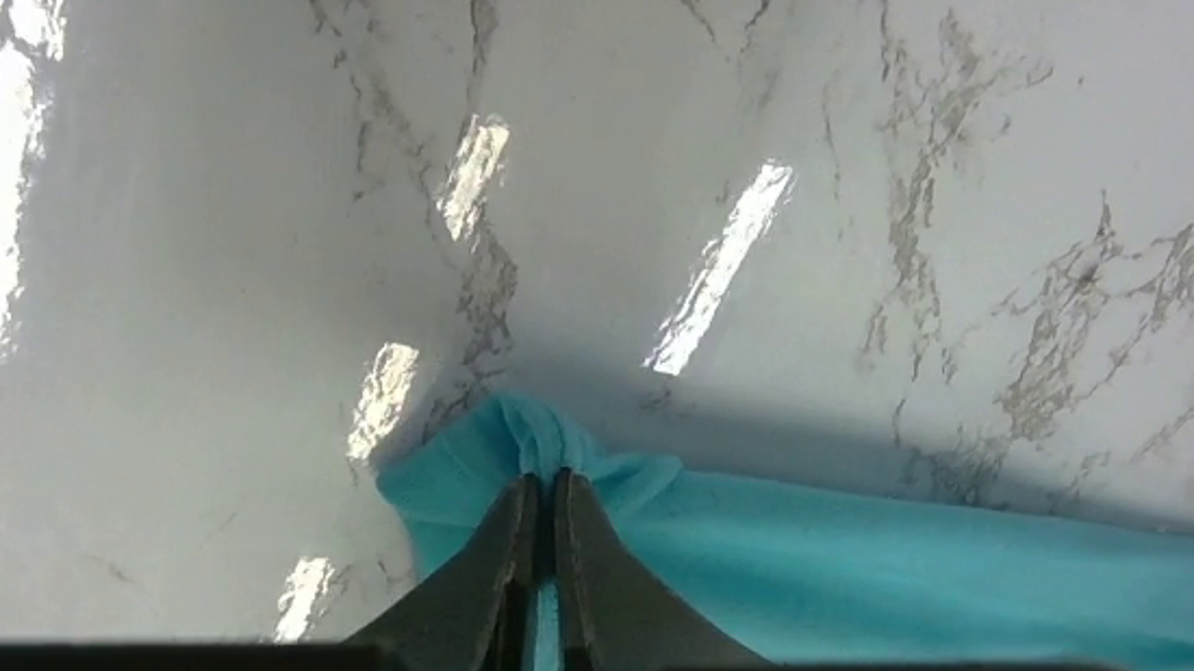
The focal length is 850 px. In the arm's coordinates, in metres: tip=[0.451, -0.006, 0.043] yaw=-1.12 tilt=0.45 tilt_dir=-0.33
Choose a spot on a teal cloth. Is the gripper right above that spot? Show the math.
Teal cloth: at (813, 576)
Going straight down, the gripper lands at: (499, 408)
Error right in the image ≈ 0.086 m
Error up in the image ≈ -0.076 m
Image right, in the arm's axes = (cos(yaw), sin(yaw)) = (cos(-1.12), sin(-1.12)) = (0.436, -0.900)
Image up, in the arm's axes = (-sin(yaw), cos(yaw)) = (0.900, 0.436)
Move = error right × image right + error up × image up = 0.086 × (0.436, -0.900) + (-0.076) × (0.900, 0.436) = (-0.031, -0.111) m
New position = tip + move = (0.451, -0.006) + (-0.031, -0.111) = (0.420, -0.117) m
Length of the move = √((-0.031)² + (-0.111)²) = 0.115 m
Lined up (within 0.02 m)? 0.115 ≥ 0.02, so no
